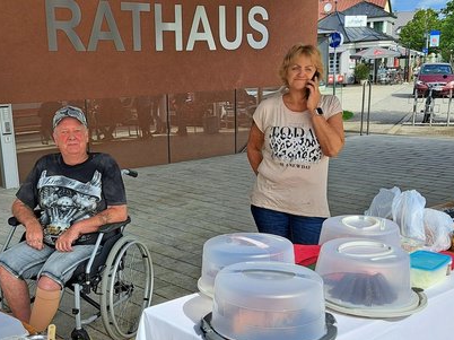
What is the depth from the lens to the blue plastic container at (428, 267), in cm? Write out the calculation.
Opposite edges: (410, 268), (450, 268)
Physical size parallel to the image plane ≈ 13.7 cm
Apparent size = 450 − 410 = 40 px
Focal length ≈ 560 px
Depth = focal length × physical size / apparent size = 560 × 13.7 / 40 = 191.8 cm
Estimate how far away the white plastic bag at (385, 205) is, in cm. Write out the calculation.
Opposite edges: (394, 186), (383, 218)
Physical size parallel to the image plane ≈ 14.7 cm
Apparent size = √((394 − 383)² + (218 − 186)²) = 34 px
Depth = focal length × physical size / apparent size = 560 × 14.7 / 34 = 242.1 cm
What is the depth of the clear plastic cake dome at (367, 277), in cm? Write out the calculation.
Opposite edges: (314, 270), (410, 270)
Physical size parallel to the image plane ≈ 28.6 cm
Apparent size = 410 − 314 = 96 px
Depth = focal length × physical size / apparent size = 560 × 28.6 / 96 = 166.8 cm
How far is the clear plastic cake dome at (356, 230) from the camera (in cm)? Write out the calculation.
Opposite edges: (321, 230), (400, 232)
Physical size parallel to the image plane ≈ 29.9 cm
Apparent size = √((400 − 321)² + (232 − 230)²) = 79 px
Depth = focal length × physical size / apparent size = 560 × 29.9 / 79 = 211.9 cm
